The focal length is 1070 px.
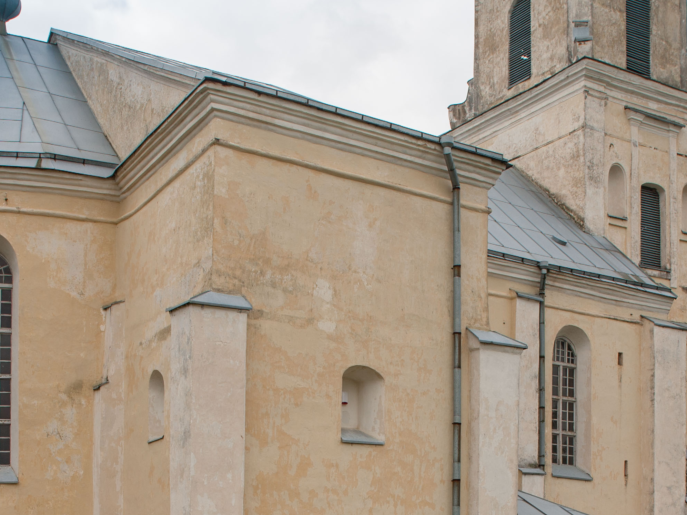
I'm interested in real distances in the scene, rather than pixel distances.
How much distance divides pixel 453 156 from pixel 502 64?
1404 cm

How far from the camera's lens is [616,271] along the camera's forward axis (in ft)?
82.2

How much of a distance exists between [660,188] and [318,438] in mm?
16811

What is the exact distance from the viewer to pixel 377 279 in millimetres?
16339

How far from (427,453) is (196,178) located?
5448 mm

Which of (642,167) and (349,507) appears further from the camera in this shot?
(642,167)

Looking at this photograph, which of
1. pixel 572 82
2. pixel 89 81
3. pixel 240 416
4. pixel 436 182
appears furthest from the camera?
pixel 572 82

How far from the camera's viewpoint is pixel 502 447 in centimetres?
1685

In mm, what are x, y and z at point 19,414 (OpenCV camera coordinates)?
(-5161, 2503, 17016)

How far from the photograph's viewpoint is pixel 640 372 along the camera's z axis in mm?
24621

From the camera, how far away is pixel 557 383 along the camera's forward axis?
23.5m

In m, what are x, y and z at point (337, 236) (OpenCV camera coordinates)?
(-0.08, -0.31, 16.03)

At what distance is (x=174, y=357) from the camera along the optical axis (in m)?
14.7

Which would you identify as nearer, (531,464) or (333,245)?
(333,245)

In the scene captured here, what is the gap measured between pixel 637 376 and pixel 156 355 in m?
12.9

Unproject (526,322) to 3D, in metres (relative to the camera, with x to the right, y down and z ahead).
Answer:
(3.87, 1.37, 22.55)

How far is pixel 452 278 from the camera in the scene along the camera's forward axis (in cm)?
1723

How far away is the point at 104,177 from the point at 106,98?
2452 mm

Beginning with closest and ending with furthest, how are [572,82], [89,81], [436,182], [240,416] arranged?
[240,416], [436,182], [89,81], [572,82]

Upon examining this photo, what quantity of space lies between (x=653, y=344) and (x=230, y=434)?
13.5 meters

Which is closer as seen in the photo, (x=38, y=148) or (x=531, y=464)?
(x=38, y=148)

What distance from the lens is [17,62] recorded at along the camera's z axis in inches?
835

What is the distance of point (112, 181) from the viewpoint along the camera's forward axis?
59.3 feet
